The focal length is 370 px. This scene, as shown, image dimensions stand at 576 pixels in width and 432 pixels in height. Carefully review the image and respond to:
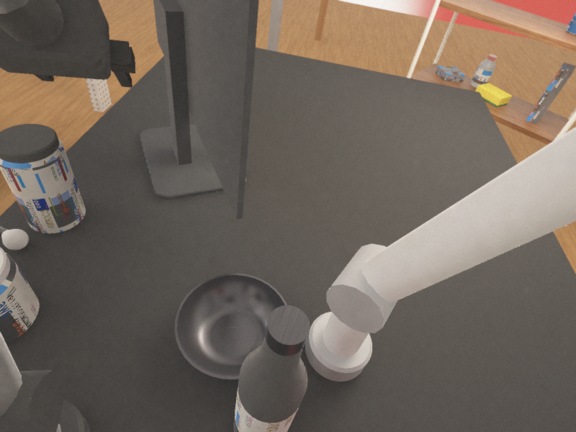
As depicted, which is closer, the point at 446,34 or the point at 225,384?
the point at 225,384

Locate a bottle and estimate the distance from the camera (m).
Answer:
(273, 375), 0.279 m

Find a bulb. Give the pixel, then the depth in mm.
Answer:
(14,238), 513 mm

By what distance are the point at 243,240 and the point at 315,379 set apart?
244 mm

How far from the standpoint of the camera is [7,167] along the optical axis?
46.6 cm

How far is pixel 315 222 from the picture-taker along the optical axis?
65.8cm

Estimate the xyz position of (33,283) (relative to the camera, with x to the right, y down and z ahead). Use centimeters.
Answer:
(-34.7, 9.2, 49.9)

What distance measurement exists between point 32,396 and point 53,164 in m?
0.321

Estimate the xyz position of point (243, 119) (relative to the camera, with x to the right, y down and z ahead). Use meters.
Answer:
(-0.045, -0.099, 0.373)

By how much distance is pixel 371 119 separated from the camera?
0.954 meters

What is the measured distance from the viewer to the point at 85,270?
524mm

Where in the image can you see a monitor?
(207,93)

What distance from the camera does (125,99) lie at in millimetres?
857

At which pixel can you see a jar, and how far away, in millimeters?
(40, 177), 485 millimeters

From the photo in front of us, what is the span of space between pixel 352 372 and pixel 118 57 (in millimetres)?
426

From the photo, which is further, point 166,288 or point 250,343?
point 166,288

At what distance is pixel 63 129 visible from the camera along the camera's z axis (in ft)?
5.726

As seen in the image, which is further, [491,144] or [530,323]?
[491,144]

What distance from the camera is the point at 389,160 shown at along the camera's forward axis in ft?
2.724

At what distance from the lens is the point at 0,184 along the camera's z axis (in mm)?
1442

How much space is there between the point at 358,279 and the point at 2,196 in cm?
157.2
